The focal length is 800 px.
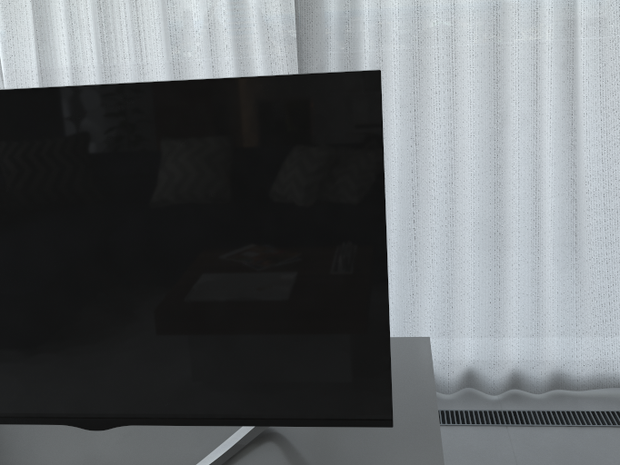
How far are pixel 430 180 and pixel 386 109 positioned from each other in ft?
0.96

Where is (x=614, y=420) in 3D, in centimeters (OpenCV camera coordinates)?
(103, 63, 278)

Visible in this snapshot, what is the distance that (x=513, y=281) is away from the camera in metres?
2.90

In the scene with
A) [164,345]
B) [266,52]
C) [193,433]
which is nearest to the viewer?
[164,345]

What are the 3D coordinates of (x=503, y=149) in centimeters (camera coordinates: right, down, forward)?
(65, -28, 273)

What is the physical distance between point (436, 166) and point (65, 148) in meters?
1.58

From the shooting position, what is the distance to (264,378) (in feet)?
5.30

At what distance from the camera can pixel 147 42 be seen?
283cm

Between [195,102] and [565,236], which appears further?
[565,236]

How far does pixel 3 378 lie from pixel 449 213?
165 centimetres

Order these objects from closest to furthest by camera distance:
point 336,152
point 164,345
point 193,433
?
1. point 336,152
2. point 164,345
3. point 193,433

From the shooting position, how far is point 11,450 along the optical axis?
176 centimetres

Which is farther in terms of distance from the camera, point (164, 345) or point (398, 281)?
point (398, 281)

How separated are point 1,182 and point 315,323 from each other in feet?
2.22

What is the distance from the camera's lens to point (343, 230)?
152 centimetres

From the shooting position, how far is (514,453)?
261cm

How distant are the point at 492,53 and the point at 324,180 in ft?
4.52

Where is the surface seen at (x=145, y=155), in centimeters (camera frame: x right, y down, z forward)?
(-31, -15, 152)

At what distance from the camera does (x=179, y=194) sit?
5.03 feet

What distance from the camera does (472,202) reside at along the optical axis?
2859 mm

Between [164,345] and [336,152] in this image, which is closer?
[336,152]

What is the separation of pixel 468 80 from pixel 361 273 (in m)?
1.43

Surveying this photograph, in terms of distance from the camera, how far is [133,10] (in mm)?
2777
